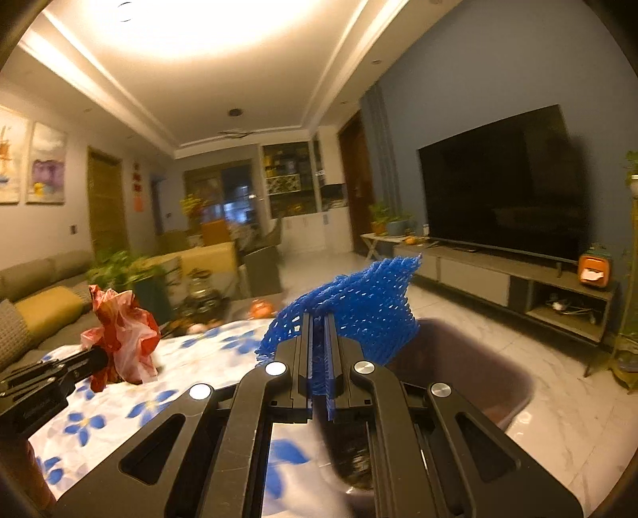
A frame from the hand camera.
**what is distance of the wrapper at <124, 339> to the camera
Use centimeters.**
14.0 cm

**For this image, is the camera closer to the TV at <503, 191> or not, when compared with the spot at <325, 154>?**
Yep

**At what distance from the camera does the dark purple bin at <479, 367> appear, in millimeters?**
249 mm

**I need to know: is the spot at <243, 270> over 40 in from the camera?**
Yep

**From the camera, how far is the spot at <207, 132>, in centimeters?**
385.7 cm

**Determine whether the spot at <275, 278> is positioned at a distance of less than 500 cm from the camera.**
Yep

